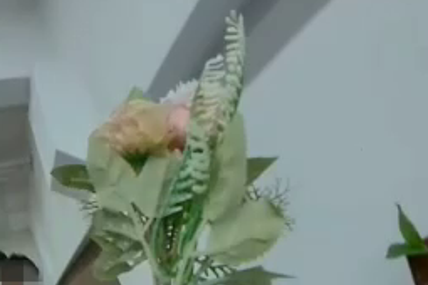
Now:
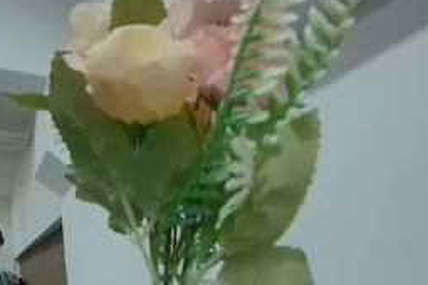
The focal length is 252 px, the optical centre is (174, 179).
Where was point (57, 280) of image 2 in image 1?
out of view
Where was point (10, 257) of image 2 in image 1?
out of view
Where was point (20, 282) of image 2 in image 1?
out of view
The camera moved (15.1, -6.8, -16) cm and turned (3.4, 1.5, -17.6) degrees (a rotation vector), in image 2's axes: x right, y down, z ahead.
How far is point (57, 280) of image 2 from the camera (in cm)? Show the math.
In image 1: out of view, so can't triangulate
Depth ≈ 234.3 cm
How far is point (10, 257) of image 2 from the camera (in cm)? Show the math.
In image 1: out of view, so can't triangulate
Depth ≈ 478.1 cm
